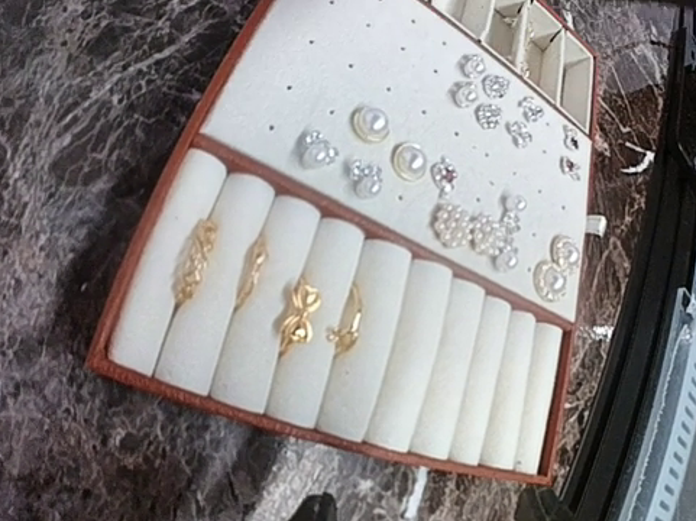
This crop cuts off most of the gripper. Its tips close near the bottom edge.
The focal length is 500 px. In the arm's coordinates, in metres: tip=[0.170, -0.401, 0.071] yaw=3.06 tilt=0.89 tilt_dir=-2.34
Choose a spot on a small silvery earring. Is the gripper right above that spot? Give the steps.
Small silvery earring: pixel (317, 154)
Going straight down, the gripper lands at: (309, 468)
Offset right in the image: about -0.013 m
Offset up in the image: about 0.086 m
Image right, in the arm's axes = (cos(yaw), sin(yaw)) = (cos(3.06), sin(3.06)) = (-0.997, 0.082)
Image up, in the arm's axes = (-sin(yaw), cos(yaw)) = (-0.082, -0.997)
Move = offset right * image right + offset up * image up = -0.013 * (-0.997, 0.082) + 0.086 * (-0.082, -0.997) = (0.006, -0.087) m
Target = tip + move = (0.170, -0.401) + (0.006, -0.087) = (0.176, -0.488) m
Length of the move = sqrt(0.006^2 + (-0.087)^2) = 0.087 m
Lined up (within 0.02 m)? 0.087 >= 0.02, so no
